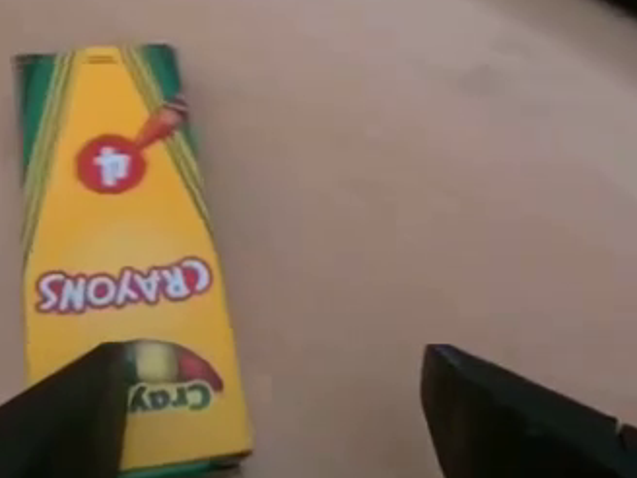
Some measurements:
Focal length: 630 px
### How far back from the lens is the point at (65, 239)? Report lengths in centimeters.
10.5 cm, roughly.

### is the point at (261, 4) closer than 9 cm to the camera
no

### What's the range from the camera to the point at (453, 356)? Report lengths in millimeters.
Around 103 mm.

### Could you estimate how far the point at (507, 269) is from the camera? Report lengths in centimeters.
Looks like 13.9 cm.

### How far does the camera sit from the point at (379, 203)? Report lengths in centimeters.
About 13.8 cm.

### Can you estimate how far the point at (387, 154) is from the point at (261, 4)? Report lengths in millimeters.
Straight line: 50 mm.

